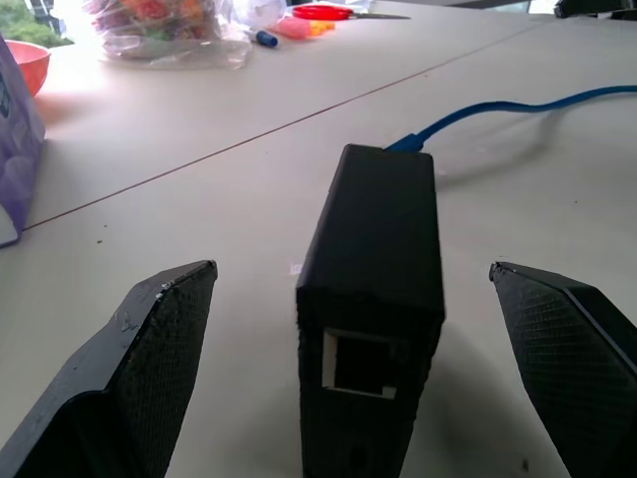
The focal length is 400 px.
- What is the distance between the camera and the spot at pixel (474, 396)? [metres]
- 0.096 m
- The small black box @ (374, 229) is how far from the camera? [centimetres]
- 7.6 cm
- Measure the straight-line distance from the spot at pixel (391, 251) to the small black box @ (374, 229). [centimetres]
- 0.7 cm
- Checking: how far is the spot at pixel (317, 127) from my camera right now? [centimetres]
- 25.9 cm
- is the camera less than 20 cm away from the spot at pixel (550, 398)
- yep
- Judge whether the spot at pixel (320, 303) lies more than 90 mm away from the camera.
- nope
